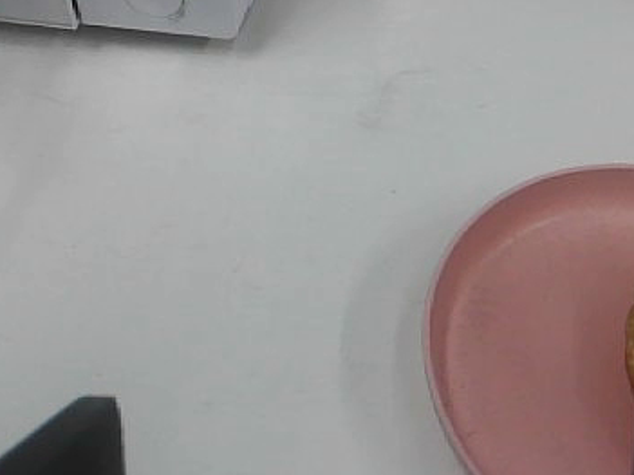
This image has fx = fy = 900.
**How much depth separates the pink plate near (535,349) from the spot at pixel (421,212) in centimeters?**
6.4 centimetres

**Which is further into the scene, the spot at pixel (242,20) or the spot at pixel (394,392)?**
the spot at pixel (242,20)

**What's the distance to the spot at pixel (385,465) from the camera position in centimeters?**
37.2 centimetres

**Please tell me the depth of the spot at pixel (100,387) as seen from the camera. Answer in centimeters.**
40.0 centimetres

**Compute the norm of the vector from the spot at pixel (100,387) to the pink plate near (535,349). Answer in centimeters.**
19.0 centimetres

